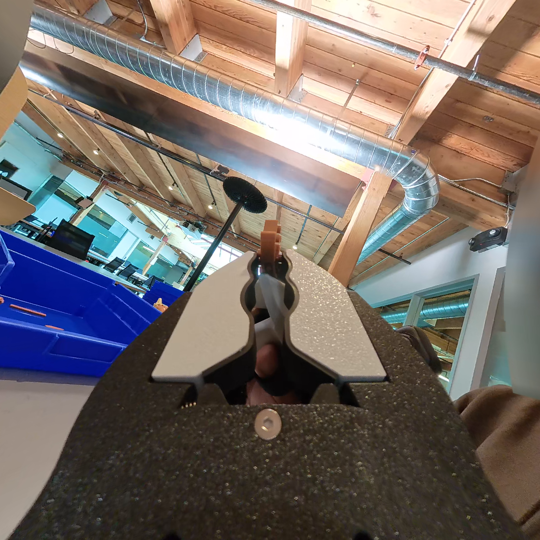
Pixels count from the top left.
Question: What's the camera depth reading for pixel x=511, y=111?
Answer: 183 cm

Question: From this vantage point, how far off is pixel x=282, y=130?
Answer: 203 cm

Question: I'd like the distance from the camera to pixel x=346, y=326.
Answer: 8 cm

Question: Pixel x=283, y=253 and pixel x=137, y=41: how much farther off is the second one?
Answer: 198 cm

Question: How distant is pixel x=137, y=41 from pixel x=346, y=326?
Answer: 321 cm

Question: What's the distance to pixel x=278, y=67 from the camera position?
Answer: 202 cm

